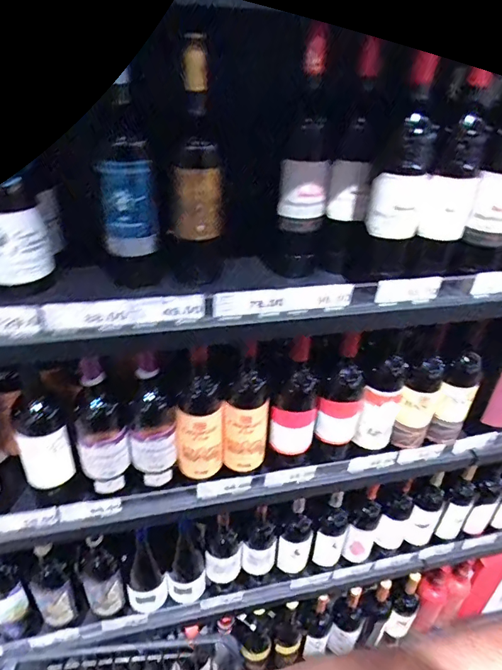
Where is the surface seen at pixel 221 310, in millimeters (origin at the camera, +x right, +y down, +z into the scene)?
(-37, -30, 567)

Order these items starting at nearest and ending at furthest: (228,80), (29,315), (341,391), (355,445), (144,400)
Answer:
(29,315), (228,80), (144,400), (341,391), (355,445)

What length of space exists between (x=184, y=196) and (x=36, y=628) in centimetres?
88.3

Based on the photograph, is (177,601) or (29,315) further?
(177,601)

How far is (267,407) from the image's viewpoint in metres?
0.712

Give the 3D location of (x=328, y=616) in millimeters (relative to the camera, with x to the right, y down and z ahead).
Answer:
(192, 701, 1133)

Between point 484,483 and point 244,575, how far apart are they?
1.882 ft

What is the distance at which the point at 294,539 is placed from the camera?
95.1 cm

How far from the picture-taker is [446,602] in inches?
47.42

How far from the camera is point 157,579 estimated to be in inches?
36.30

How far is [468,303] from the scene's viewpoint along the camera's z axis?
2.163 feet

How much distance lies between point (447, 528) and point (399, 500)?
19.4cm

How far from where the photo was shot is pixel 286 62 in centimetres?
53.7

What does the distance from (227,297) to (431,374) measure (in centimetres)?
42.4

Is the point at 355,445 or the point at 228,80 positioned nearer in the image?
the point at 228,80

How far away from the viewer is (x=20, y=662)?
0.646 meters

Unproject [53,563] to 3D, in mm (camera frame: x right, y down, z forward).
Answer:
(-360, 418, 830)

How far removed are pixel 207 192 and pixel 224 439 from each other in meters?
0.383

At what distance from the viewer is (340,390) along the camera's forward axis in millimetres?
746

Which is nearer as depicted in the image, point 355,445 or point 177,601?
point 355,445

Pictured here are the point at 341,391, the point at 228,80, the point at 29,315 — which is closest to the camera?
the point at 29,315

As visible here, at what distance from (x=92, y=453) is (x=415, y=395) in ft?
1.726

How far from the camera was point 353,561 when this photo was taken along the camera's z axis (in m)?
1.041
